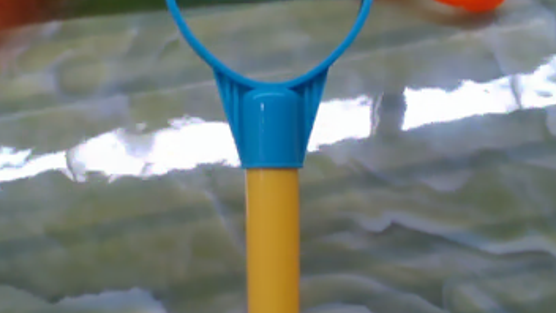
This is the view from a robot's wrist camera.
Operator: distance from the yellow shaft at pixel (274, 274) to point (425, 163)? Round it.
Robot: roughly 0.23 metres
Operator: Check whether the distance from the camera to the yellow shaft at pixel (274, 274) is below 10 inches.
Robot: Yes
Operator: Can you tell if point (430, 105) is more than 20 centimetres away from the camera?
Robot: Yes
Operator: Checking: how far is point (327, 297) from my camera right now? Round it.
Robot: Close to 0.35 metres.
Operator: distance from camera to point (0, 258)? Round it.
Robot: The depth is 0.36 metres.
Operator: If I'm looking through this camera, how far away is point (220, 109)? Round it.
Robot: Point (220, 109) sits about 0.39 metres away.
